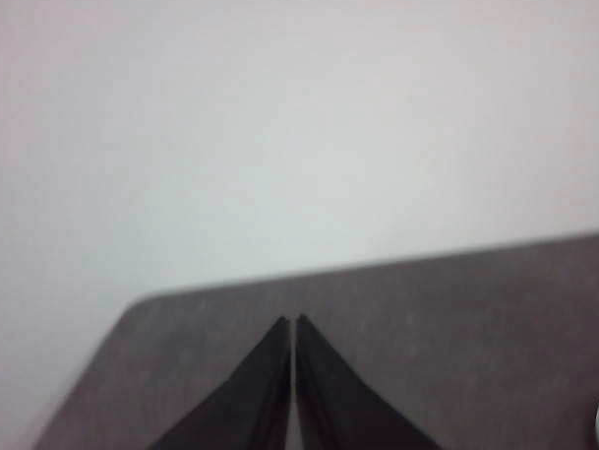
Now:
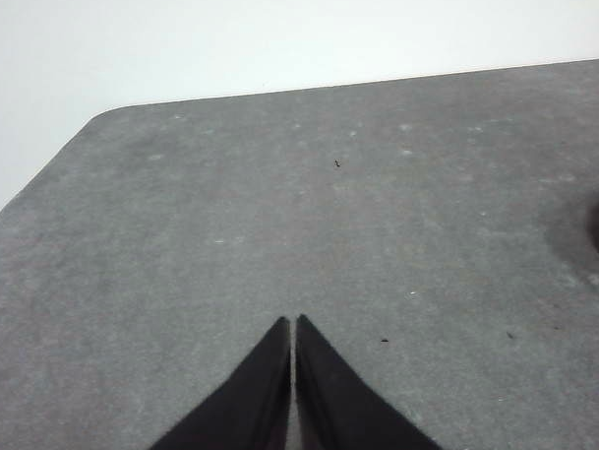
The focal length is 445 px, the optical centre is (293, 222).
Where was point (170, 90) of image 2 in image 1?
[197, 278]
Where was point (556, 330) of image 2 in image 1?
out of view
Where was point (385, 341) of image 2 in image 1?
out of view
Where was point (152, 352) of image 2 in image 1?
out of view
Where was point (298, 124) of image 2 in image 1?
hidden
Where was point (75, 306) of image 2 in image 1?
out of view
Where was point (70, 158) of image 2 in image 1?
[107, 358]
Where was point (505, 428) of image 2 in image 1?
out of view
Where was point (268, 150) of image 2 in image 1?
hidden
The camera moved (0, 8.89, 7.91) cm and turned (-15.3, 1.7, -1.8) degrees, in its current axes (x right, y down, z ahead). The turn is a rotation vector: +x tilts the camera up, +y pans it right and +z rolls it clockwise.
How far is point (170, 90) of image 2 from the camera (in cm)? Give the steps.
Same point in image 1: (197, 278)
Lens distortion: small
Without the rotation = (197, 278) rotated by (15.3, -1.7, 1.8) degrees = (183, 155)
Shift in y = 155 - 90 = 65 px
Pixels from centre = 155 - 222 = -67 px
Depth = (focal length * move down - pixels from centre * move ahead) / shift = (445 * 8.89 - (-67) * 7.91) / 65 = (3956.05 - (-529.97)) / 65 = 4486.02 / 65 = 69.0 cm
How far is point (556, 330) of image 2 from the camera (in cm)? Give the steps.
Same point in image 1: out of view, so can't triangulate
Depth by eye: about 26.2 cm
